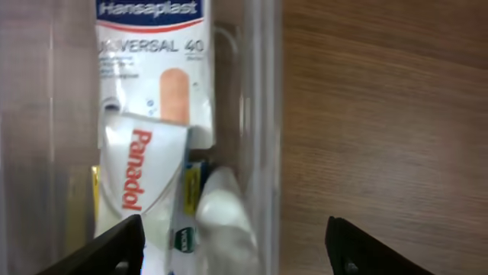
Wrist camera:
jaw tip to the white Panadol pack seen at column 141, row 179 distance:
7 cm
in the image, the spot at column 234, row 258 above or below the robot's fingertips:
below
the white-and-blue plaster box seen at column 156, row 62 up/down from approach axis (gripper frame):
5 cm up
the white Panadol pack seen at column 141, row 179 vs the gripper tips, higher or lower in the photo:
higher
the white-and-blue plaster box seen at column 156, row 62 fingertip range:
12 cm
